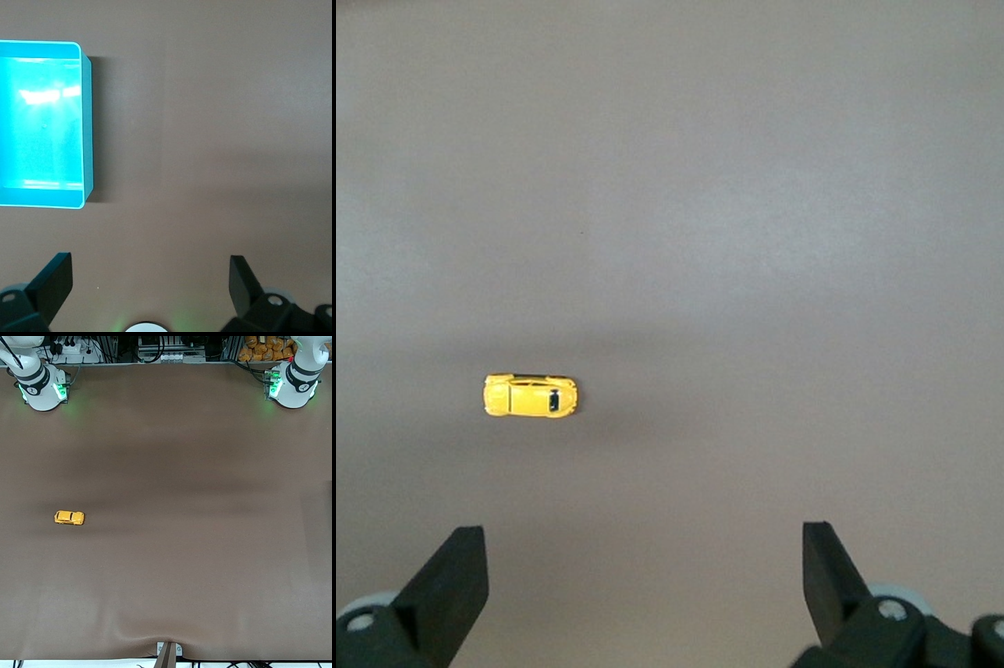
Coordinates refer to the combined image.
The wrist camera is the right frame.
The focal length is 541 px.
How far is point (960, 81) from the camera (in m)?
0.578
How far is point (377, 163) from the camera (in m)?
0.597
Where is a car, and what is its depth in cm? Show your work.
Pixel: (531, 396)
Edges: (484, 394), (578, 397)
Span in the image = √((578 - 484)² + (397 - 394)²) = 94 px
Actual span ≈ 10.5 cm
Depth = focal length · actual span / span in the image = 541 · 10.5 / 94 = 60.4 cm
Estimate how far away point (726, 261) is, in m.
0.604
